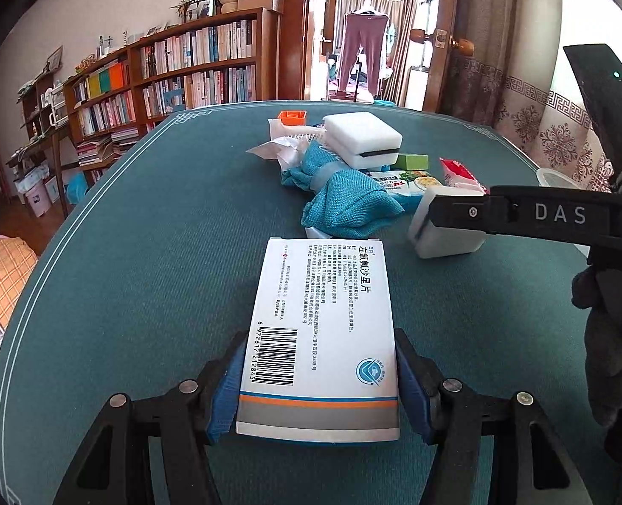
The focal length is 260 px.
Looking through the camera, the surface at 271,355 is about 10.1 cm away.
Between the teal table at 151,265 and the white medicine box at 321,324, the nearer to the camera turns out to be the white medicine box.
Between the surface at 265,468 and the surface at 147,120, the greater distance from the camera belongs to the surface at 147,120.
The surface at 393,181 appears at a camera distance of 21.5 cm.
In camera coordinates, the surface at 408,447 has a depth of 9.1 cm.
For the surface at 188,361 versus the surface at 426,215, closer to the camera is the surface at 188,361.
